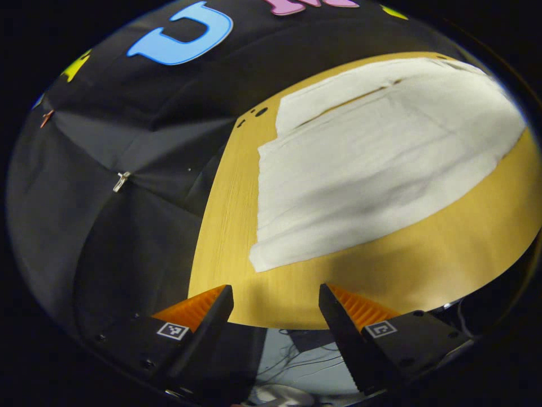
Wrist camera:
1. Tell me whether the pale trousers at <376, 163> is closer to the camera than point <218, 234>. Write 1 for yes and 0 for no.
1
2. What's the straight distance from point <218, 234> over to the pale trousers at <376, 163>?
29.6 cm
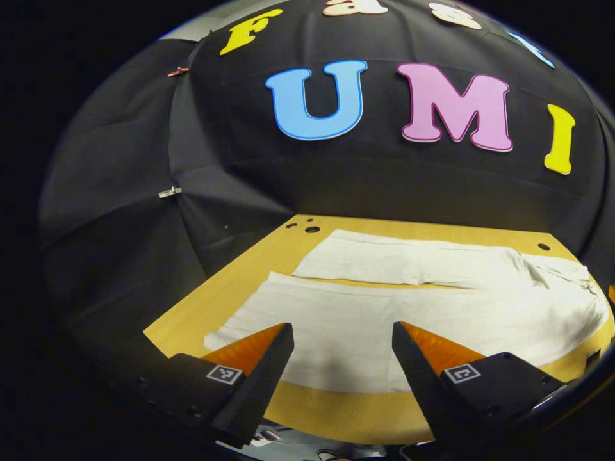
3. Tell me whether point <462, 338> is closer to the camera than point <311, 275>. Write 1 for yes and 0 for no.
1
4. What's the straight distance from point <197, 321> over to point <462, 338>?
50.3 cm
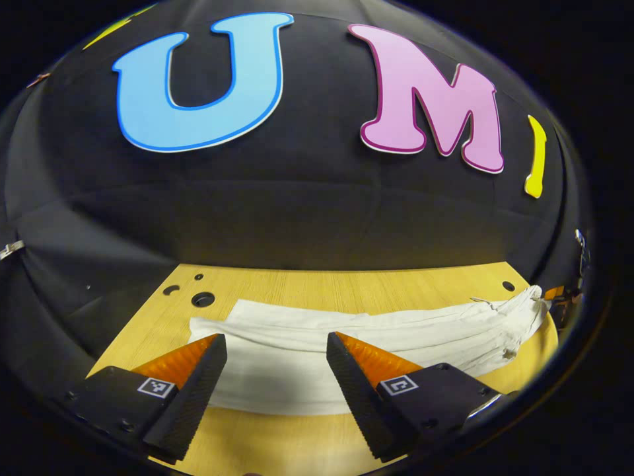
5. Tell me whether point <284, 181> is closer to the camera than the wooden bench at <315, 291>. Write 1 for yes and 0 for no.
1
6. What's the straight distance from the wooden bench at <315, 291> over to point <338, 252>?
10.7 cm
